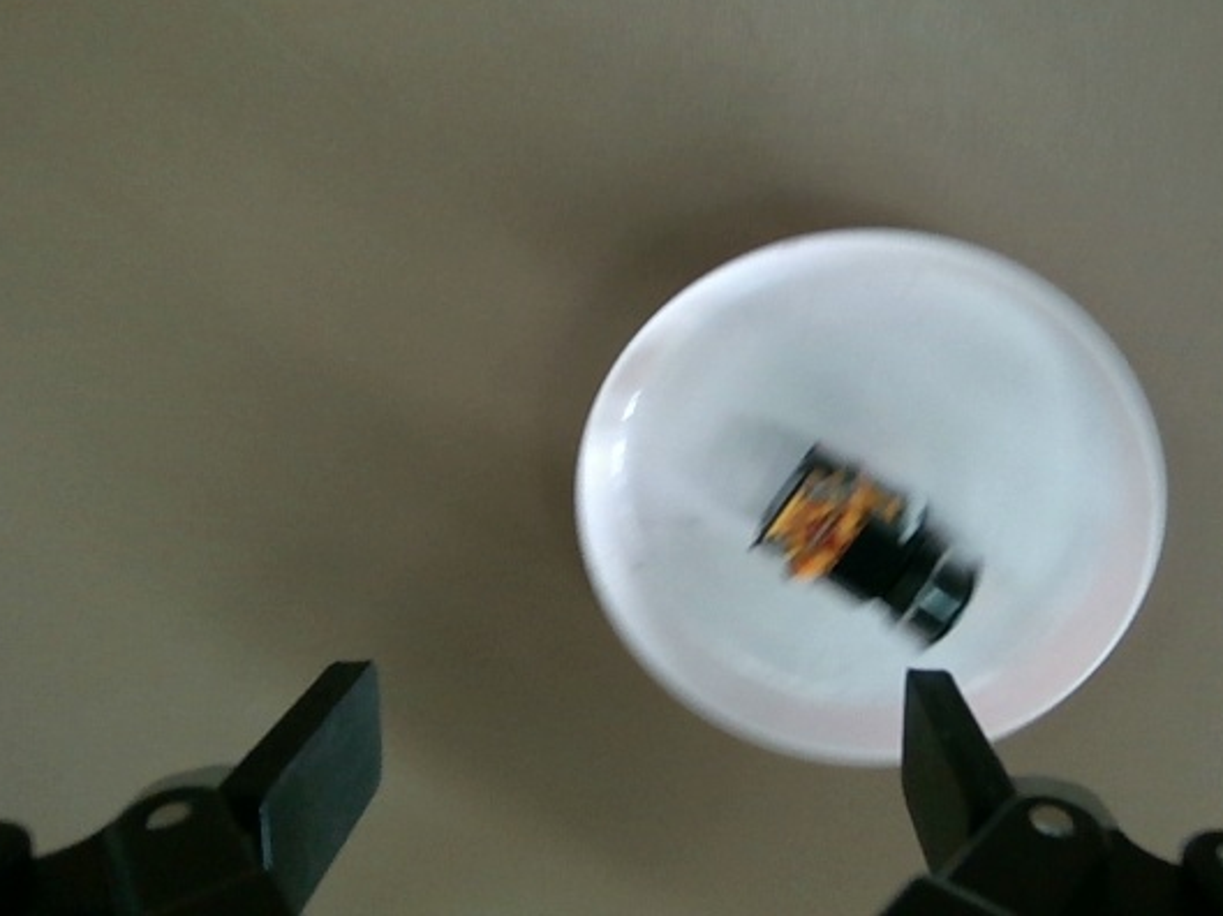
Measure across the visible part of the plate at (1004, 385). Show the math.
Physical size ≈ 18.9 cm
Edges: (585, 570), (1153, 421)
Size in pixels = √((1153 − 585)² + (570 − 421)²) = 587 px
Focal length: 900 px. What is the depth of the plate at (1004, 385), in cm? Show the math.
Depth = focal length × physical size / size in pixels = 900 × 18.9 / 587 = 29.0 cm
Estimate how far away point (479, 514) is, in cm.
33.0
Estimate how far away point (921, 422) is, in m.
0.29
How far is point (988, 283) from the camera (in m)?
0.27
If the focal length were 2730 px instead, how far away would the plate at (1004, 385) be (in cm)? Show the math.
Depth = focal length × physical size / size in pixels = 2730 × 18.9 / 587 = 87.9 cm
